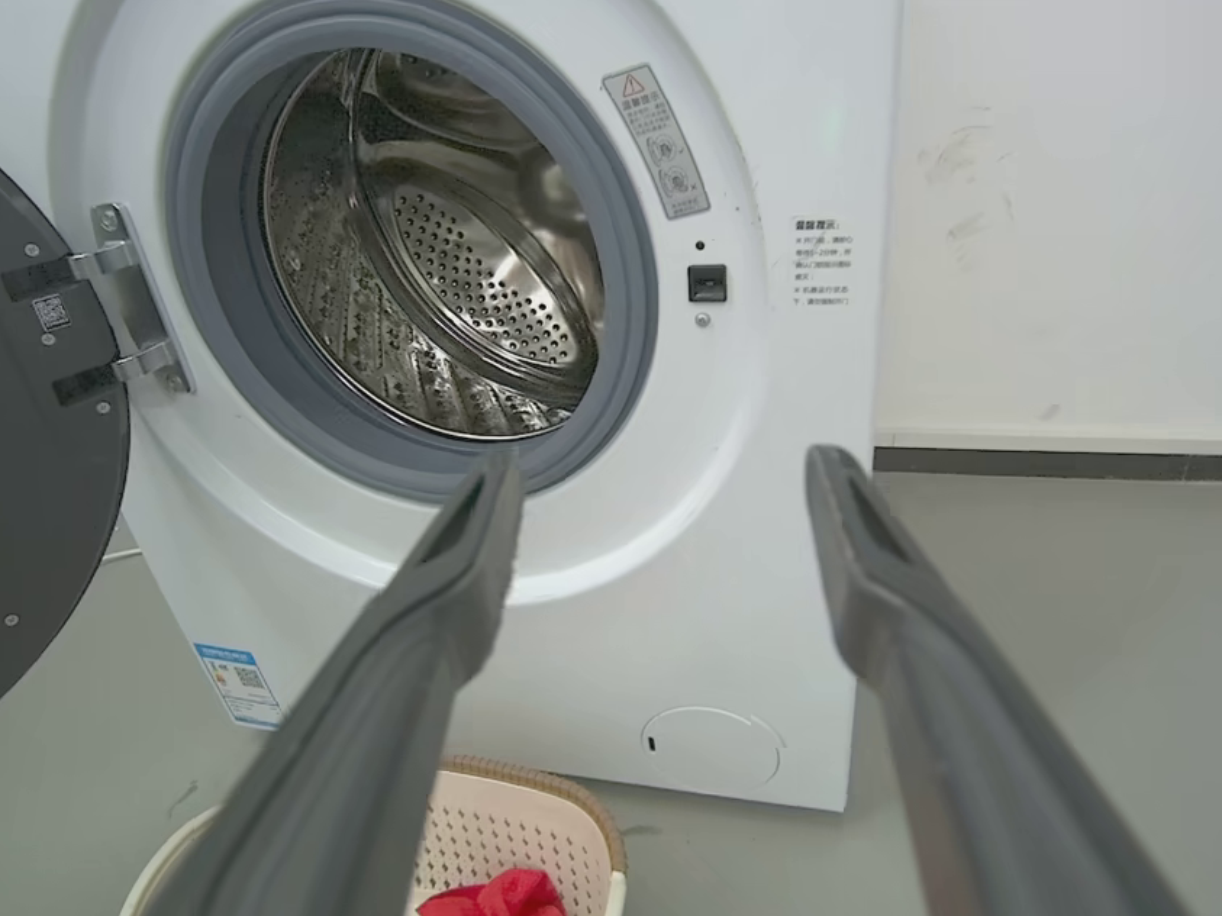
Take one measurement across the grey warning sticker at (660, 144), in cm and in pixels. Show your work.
Physical span ≈ 8.2 cm
Opposite edges: (624, 71), (694, 213)
Apparent span = sqrt((694 - 624)^2 + (213 - 71)^2) = 158 px
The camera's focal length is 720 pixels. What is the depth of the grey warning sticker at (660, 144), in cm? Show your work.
Depth = focal length * physical span / apparent span = 720 * 8.2 / 158 = 37.4 cm
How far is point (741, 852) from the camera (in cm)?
61.2
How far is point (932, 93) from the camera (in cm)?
85.0
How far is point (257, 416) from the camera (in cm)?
54.9
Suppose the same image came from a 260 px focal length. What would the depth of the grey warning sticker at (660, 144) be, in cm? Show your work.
Depth = focal length * physical span / apparent span = 260 * 8.2 / 158 = 13.5 cm
